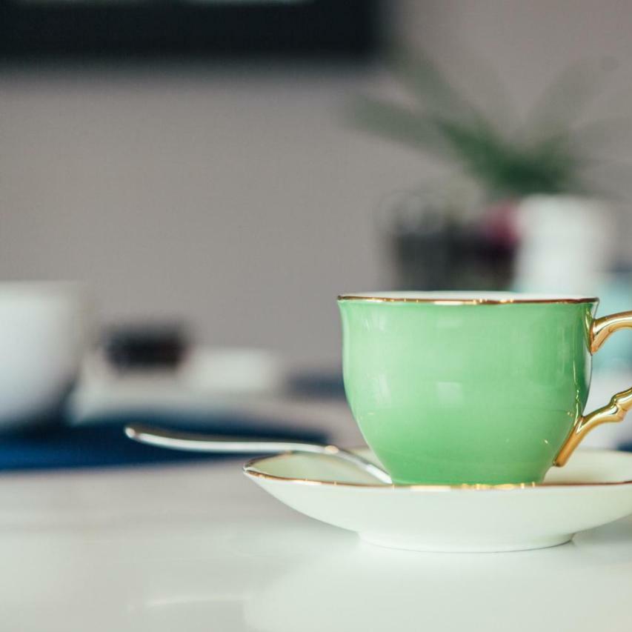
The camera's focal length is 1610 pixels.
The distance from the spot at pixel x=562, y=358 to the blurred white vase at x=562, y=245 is 806 mm.
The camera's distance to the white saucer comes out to 461 mm.
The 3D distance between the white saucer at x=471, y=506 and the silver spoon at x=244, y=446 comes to 121 mm.
